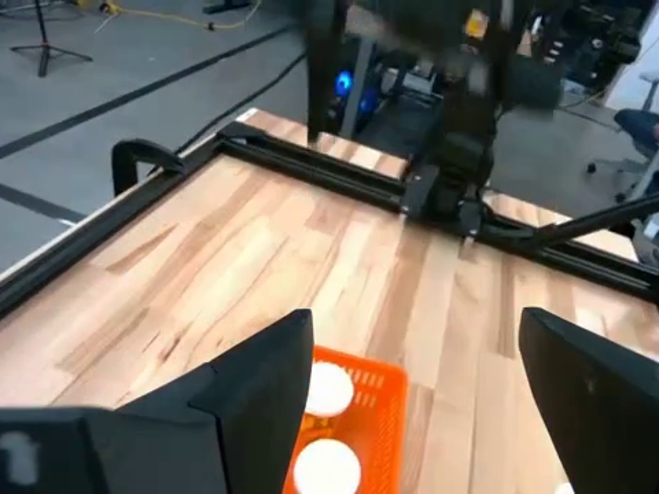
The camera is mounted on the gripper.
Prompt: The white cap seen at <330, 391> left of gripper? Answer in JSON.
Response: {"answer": true}

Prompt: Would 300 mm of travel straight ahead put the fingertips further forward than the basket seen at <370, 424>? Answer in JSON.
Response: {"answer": true}

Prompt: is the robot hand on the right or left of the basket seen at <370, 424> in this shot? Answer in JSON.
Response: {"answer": "right"}

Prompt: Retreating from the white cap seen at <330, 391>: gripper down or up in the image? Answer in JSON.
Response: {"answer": "up"}

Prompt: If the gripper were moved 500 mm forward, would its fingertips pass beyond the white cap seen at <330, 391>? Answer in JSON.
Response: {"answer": true}

